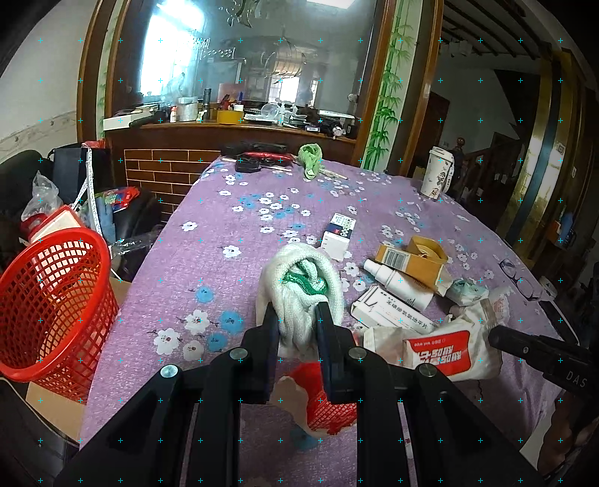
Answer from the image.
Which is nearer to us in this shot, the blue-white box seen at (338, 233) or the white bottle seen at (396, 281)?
white bottle
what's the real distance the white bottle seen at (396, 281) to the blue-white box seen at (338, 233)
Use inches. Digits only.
3.9
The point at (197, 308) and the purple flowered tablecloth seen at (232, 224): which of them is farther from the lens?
purple flowered tablecloth seen at (232, 224)
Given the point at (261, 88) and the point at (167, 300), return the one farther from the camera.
point at (261, 88)
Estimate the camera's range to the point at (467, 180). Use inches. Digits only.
102.0
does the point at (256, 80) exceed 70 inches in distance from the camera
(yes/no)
No
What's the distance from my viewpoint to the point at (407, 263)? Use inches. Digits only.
10.0
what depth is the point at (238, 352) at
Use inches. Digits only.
3.1
